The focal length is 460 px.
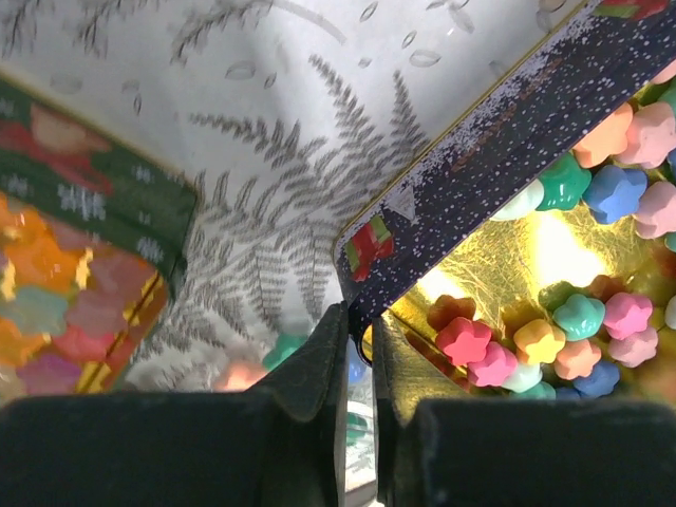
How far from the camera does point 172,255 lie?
0.122m

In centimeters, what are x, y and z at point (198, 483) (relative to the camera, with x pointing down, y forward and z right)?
(1.5, 3.0, -0.9)

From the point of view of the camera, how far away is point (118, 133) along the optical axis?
0.150 m

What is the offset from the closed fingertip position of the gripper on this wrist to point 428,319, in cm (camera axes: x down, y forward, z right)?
(0.9, 5.2, 3.2)

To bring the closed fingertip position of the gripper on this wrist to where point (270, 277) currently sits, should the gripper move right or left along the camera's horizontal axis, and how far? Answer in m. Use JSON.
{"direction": "left", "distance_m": 0.035}

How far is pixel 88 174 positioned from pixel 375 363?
0.295 ft

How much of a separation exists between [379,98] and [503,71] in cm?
4.5

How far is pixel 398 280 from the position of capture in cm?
12.5

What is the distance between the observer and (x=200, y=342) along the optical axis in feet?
0.650

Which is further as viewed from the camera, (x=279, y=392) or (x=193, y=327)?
(x=193, y=327)

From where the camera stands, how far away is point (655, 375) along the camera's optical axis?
0.715ft

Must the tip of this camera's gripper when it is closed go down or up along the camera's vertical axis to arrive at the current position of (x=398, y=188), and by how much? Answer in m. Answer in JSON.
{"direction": "up", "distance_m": 0.042}

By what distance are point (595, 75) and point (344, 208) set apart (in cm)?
9.3

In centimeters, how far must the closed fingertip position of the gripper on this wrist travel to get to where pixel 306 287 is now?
4.7

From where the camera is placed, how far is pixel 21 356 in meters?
0.177

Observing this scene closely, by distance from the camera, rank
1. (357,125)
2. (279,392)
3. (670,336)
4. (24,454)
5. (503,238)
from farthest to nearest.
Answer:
(670,336) > (503,238) > (357,125) > (279,392) > (24,454)

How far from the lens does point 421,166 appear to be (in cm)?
15.0

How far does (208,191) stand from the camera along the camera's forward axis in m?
0.164

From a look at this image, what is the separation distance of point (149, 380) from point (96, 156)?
111 mm

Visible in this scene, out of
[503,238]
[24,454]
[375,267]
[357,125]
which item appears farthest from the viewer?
[503,238]

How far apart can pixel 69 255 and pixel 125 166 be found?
0.044 metres

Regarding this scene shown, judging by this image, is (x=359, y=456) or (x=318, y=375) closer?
(x=318, y=375)

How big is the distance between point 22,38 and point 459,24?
0.425 ft

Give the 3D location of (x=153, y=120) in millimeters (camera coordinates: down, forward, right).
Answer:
(-42, 149, -59)

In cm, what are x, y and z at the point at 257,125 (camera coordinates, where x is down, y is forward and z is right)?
(-4.3, 15.4, -2.7)

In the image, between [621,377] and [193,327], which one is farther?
[621,377]

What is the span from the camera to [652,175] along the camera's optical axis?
0.174 meters
